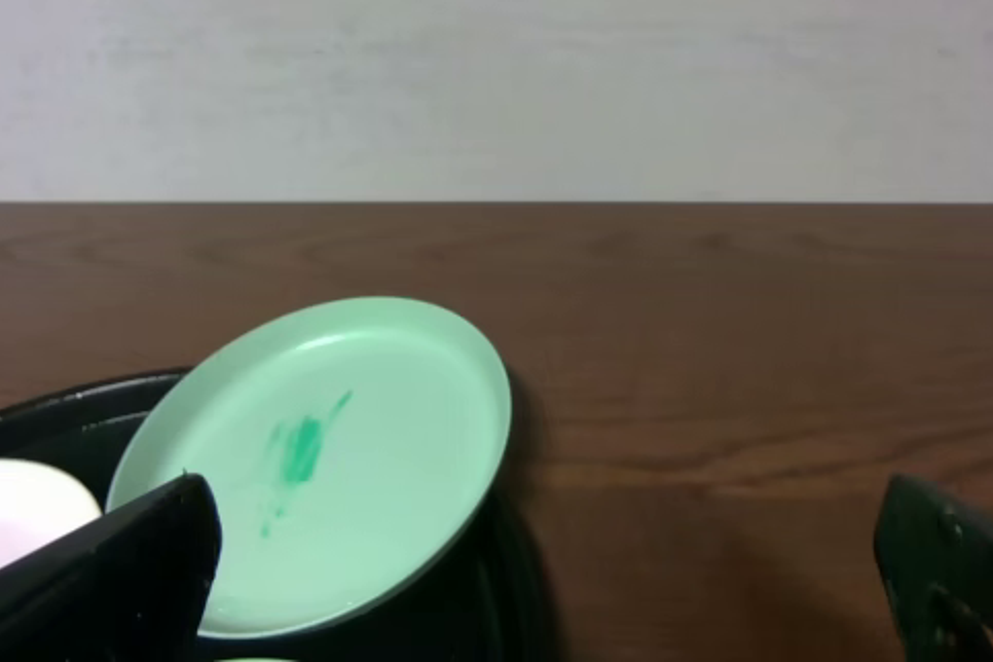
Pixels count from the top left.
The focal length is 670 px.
**Question:** Starting from the current fingertip position, how should the arm move in the gripper frame to reach the black tray seen at <471, 611>? Give it in cm. Count right and up and forward as positive.
**Answer:** -2.6, -15.2, +11.3

**Question:** If the end effector travels 8 cm straight along where it's pointed, does it stop short of the plate seen at <340, 418>? Yes or no?
**Answer:** Yes.

**Question:** what's the side-to-side gap from the fingers to the plate seen at <340, 418>
Give it in cm. Count right as positive.
**Answer:** -9.7

